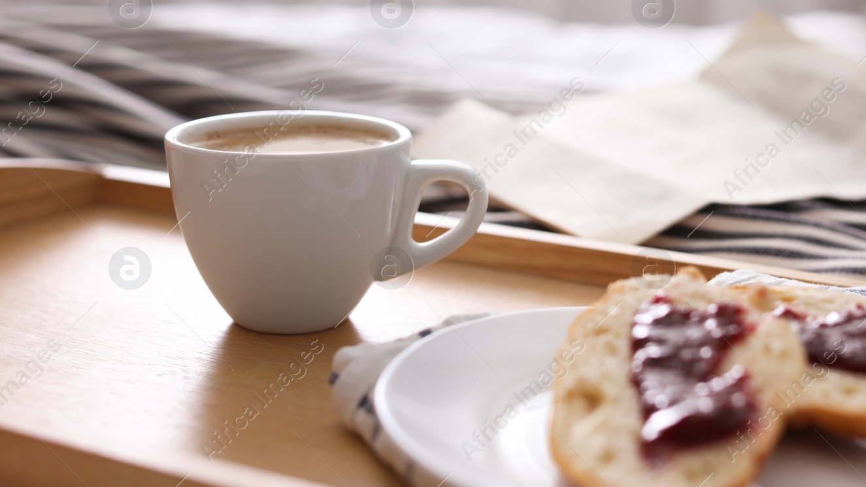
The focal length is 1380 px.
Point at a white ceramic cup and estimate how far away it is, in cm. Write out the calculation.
Location: (306, 218)
Opposite edges: (180, 220), (481, 218)
Size in pixels = √((481 - 180)² + (220 - 218)²) = 301 px
Real size ≈ 10.3 cm
Depth = focal length × real size / size in pixels = 1380 × 10.3 / 301 = 47.2 cm
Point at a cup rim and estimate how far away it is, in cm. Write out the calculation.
Location: (272, 114)
Opposite edges: (163, 136), (410, 133)
Size in pixels = √((410 - 163)² + (136 - 133)²) = 247 px
Real size ≈ 9.0 cm
Depth = focal length × real size / size in pixels = 1380 × 9.0 / 247 = 50.3 cm
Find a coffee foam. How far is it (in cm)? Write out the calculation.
Location: (293, 139)
Opposite edges: (186, 141), (393, 136)
Size in pixels = √((393 - 186)² + (141 - 136)²) = 207 px
Real size ≈ 7.6 cm
Depth = focal length × real size / size in pixels = 1380 × 7.6 / 207 = 50.7 cm
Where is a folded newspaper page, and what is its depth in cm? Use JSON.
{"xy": [719, 139], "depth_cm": 76.7}
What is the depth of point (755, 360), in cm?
39.6
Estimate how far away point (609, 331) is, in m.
0.424
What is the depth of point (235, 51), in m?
0.915
